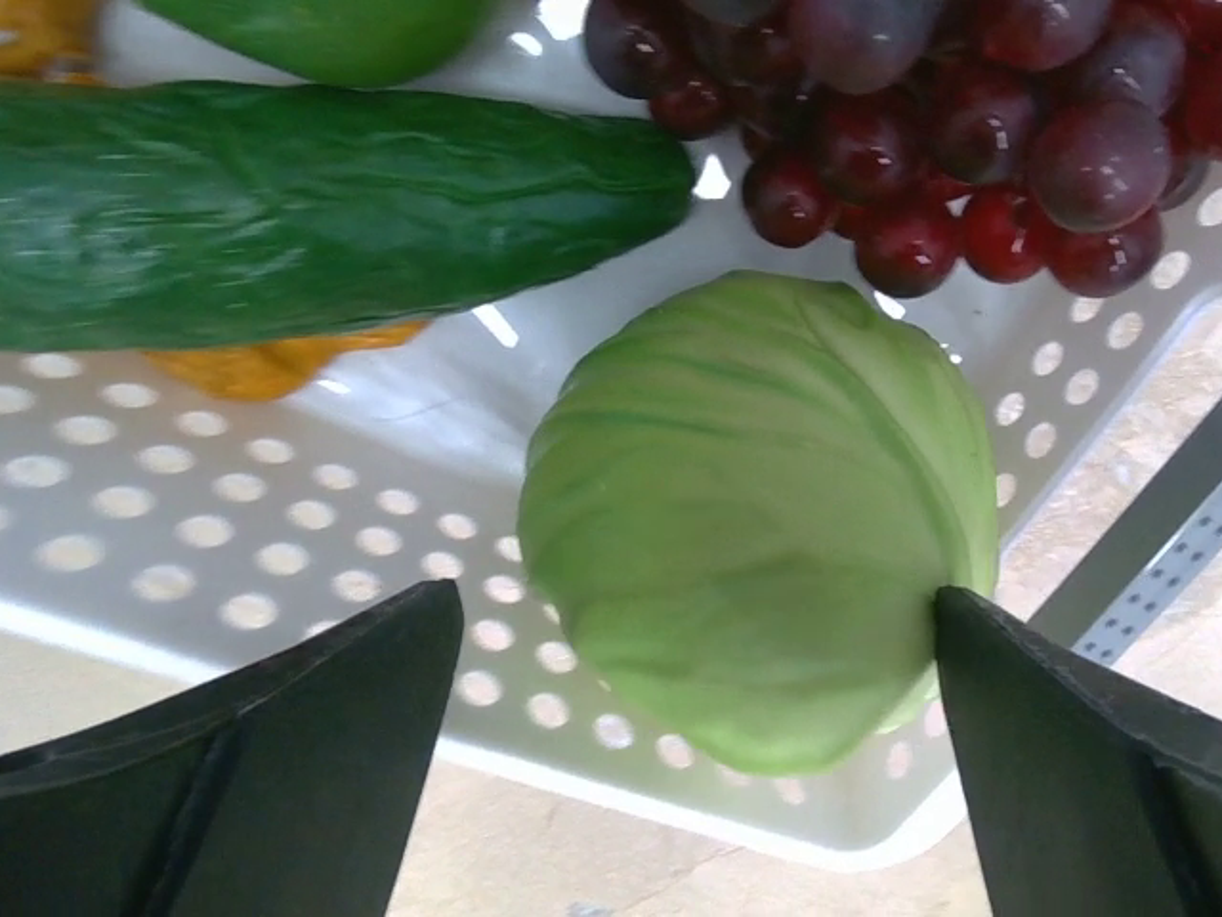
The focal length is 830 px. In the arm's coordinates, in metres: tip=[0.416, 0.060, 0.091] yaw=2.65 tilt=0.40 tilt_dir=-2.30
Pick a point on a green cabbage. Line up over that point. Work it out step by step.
Green cabbage: at (757, 511)
Going straight down, the gripper lands at: (695, 598)
Offset right in the image ≈ 0.009 m
Offset up in the image ≈ 0.024 m
Image right, in the arm's axes = (cos(yaw), sin(yaw)) = (cos(2.65), sin(2.65)) = (-0.882, 0.472)
Image up, in the arm's axes = (-sin(yaw), cos(yaw)) = (-0.472, -0.882)
Move = offset right * image right + offset up * image up = 0.009 * (-0.882, 0.472) + 0.024 * (-0.472, -0.882) = (-0.019, -0.017) m
Target = tip + move = (0.416, 0.060) + (-0.019, -0.017) = (0.397, 0.043) m
Length of the move = sqrt((-0.019)^2 + (-0.017)^2) = 0.025 m
Lined up before the move (within 0.02 m)? 0.025 >= 0.02, so no
